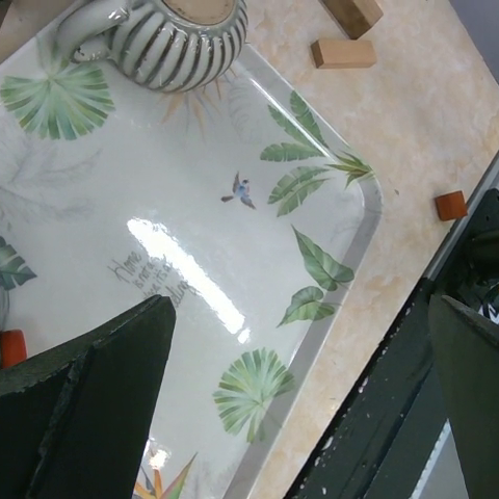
Give me the depth of the leaf-printed tray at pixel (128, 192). (in cm)
Answer: 33
Give me the depth of the mug at pixel (171, 41). (in cm)
Answer: 29
is the leaf-printed tray more right than the gripper fingers
Write 1 for yes and 0 for no.
Answer: 0
Say whether the arm needs to shift left or right to align with the mug at pixel (171, 41).
Answer: left
